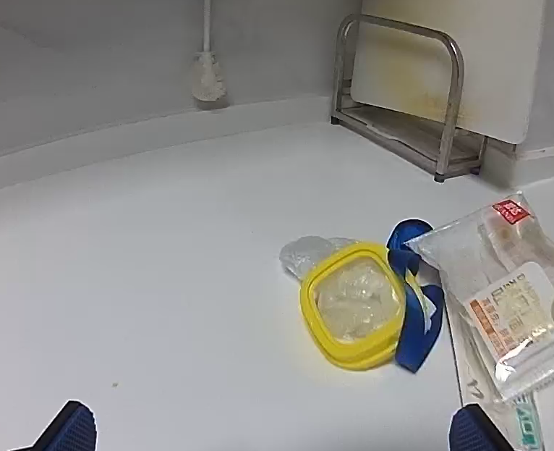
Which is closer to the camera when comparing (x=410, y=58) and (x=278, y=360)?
(x=278, y=360)

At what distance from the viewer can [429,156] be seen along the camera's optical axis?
0.500m

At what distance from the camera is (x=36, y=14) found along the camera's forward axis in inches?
15.73

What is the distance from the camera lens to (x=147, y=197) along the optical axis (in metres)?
0.434

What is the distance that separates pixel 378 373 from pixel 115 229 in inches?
10.24

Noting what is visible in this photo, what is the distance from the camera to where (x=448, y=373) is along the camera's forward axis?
9.90 inches

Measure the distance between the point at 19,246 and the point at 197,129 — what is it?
11.03 inches

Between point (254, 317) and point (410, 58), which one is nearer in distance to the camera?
point (254, 317)

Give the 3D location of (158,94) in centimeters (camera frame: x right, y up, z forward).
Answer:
(-14.4, 16.4, 52.0)

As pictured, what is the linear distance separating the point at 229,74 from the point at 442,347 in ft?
1.404

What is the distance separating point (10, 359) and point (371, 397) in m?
0.232

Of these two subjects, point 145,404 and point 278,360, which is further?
point 278,360

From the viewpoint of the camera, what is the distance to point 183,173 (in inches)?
19.03

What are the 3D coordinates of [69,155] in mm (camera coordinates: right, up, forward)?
(-248, 90, 490)

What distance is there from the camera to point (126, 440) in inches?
8.03

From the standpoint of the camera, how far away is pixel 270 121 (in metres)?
0.608

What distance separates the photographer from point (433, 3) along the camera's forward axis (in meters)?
0.454

